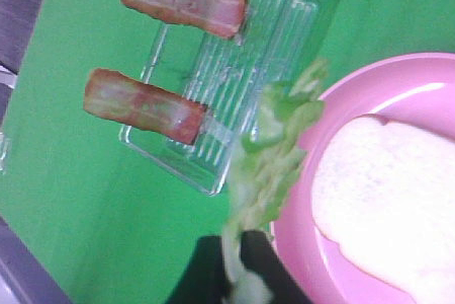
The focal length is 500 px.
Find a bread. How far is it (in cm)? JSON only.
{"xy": [432, 214], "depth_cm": 30.9}
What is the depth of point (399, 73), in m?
0.348
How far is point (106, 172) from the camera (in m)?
0.570
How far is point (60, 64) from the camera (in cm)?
67.6
